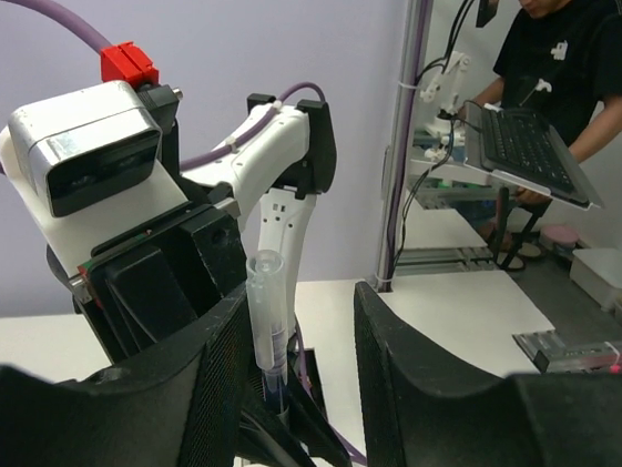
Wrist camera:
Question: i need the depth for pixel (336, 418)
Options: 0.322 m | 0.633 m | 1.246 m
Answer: 0.633 m

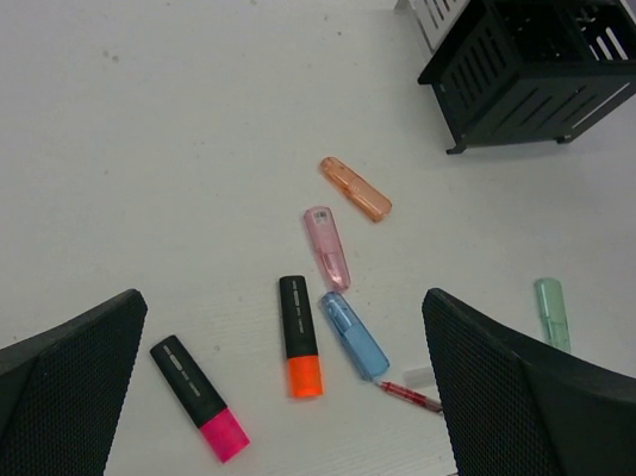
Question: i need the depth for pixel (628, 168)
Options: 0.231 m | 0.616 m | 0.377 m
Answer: 0.616 m

